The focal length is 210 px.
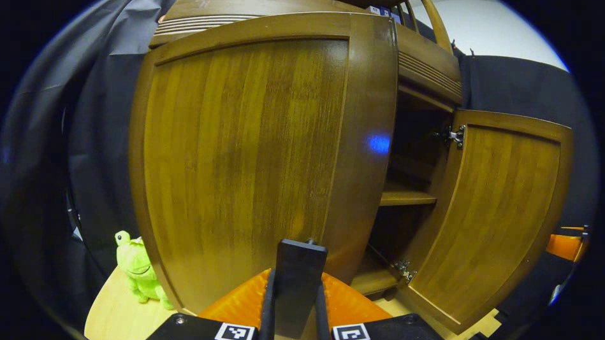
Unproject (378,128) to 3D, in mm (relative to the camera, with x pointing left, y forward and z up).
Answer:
(-43, 108, 27)

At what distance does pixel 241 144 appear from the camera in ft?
0.414

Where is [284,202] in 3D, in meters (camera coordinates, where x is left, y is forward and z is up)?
(0.011, 0.127, -0.023)

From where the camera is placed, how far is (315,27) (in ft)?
0.323

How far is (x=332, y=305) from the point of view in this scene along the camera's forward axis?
8.4 centimetres

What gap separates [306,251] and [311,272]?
17mm

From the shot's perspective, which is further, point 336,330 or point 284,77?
point 284,77

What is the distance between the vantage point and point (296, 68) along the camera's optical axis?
10.9 centimetres

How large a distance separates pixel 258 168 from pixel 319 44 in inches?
3.82

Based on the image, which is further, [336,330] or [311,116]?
[311,116]

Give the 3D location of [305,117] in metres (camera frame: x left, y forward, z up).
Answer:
(-0.002, 0.115, 0.035)

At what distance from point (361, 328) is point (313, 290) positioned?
52 mm

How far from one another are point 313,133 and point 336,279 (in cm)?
10.5

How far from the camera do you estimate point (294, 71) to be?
0.110 metres

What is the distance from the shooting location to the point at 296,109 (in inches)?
4.51

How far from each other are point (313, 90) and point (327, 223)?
9.3 centimetres

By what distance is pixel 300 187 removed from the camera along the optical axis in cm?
12.4

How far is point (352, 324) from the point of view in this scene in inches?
2.51

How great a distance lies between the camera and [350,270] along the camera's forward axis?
12.7 centimetres

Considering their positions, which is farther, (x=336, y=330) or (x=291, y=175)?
(x=291, y=175)
